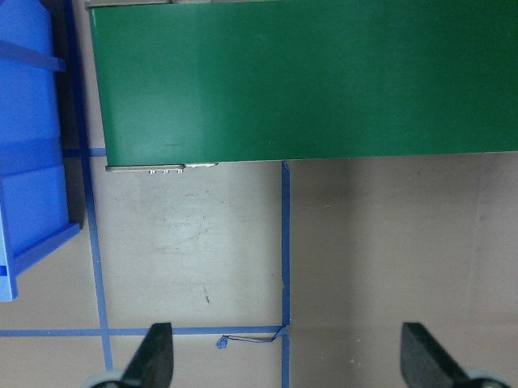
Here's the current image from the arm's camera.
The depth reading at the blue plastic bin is 38.4 centimetres.
